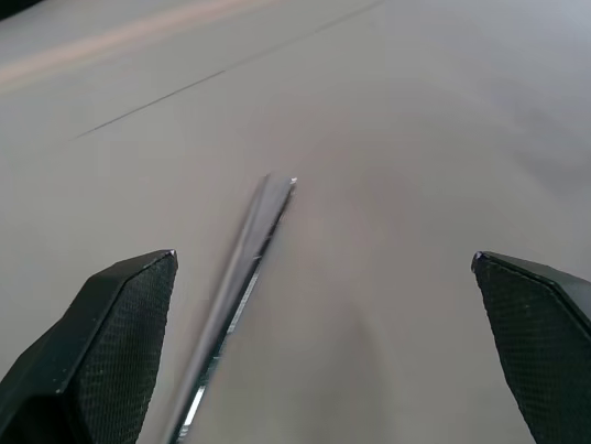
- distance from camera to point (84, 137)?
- 177 millimeters
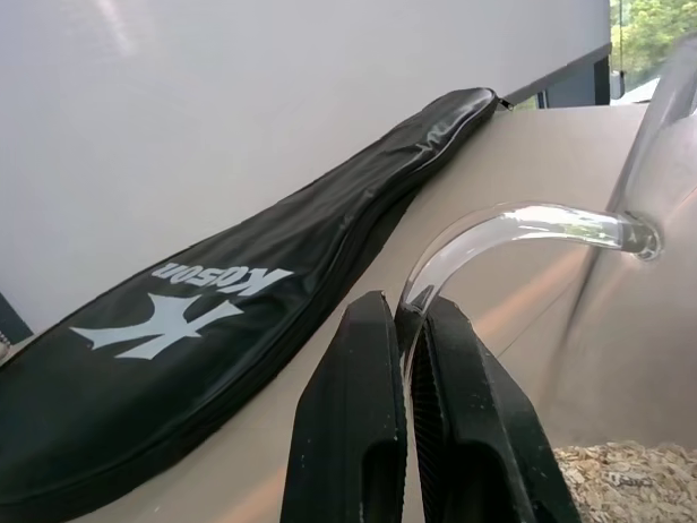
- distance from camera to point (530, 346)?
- 214 millimeters
